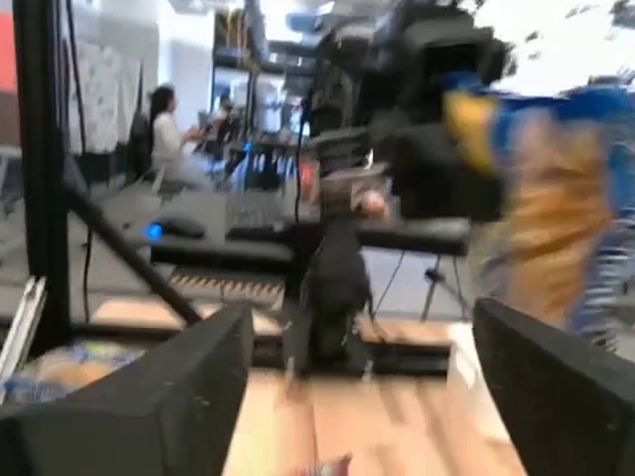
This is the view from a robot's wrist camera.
From the camera, how far is the spot at <98, 130> in centimeters? Roughly is fine. -> 516 cm
For this image, determine the depth of the spot at <42, 41>. Report lengths in centimeters. Roughly is fine. -> 45 cm
is the spot at <572, 50> behind the spot at <375, 431> depth-wise -> yes
How far would I have to move to get from the spot at <281, 263> to the spot at <375, 431> in a straight line in centimeters? Roughly is fine. -> 46 cm
Which is farther from the spot the photo was taken from, the spot at <595, 113> or the spot at <220, 230>? -> the spot at <220, 230>
how far apart the spot at <42, 41> and the spot at <220, 230>
Report lengths in centimeters. Roughly is fine. -> 54 cm
i need the depth for the spot at <281, 263>
Report lengths in centimeters. Roughly is fine. -> 89 cm
I'd like to know the distance between the spot at <595, 113> and the spot at <98, 130>. Report lengths in centimeters. Roughly is fine. -> 581 cm
